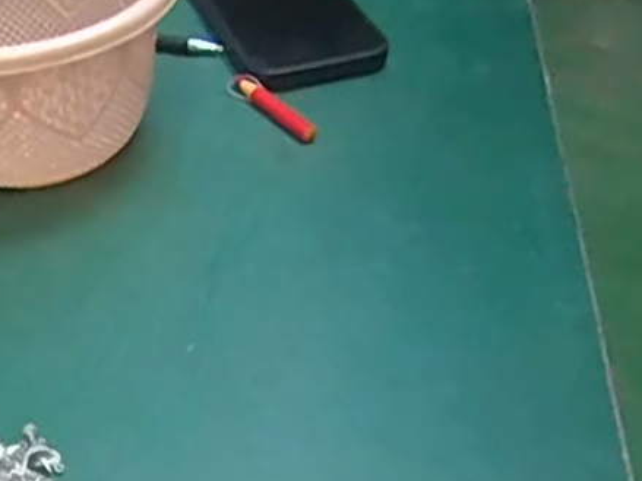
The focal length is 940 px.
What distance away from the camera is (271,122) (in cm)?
46.1

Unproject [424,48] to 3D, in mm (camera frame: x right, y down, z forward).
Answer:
(57, -106, 525)

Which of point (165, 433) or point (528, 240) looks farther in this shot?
point (528, 240)

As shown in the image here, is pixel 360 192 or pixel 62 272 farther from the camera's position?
pixel 360 192

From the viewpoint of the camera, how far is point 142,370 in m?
0.341

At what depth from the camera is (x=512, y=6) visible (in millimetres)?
553

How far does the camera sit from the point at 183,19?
0.549 metres

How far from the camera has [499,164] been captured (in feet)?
1.472

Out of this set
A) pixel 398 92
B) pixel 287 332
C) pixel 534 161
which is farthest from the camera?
pixel 398 92

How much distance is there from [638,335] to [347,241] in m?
1.025

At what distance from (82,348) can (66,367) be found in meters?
0.011

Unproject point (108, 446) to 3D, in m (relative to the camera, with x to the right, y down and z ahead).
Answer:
(-0.074, 0.072, 0.321)

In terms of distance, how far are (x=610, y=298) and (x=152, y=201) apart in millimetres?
1083

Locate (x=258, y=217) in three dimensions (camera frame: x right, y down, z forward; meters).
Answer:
(-0.028, -0.010, 0.410)

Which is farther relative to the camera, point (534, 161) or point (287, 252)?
point (534, 161)

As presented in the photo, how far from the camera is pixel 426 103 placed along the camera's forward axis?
48.9cm

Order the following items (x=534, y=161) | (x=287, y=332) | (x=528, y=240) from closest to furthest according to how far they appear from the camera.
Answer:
(x=287, y=332)
(x=528, y=240)
(x=534, y=161)

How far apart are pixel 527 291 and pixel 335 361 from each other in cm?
8.4

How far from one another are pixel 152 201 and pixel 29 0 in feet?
0.462

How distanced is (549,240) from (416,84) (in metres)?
0.141

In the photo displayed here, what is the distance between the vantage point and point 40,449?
12.01 inches

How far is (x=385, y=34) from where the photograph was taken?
526 millimetres

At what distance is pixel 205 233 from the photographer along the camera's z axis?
402 millimetres
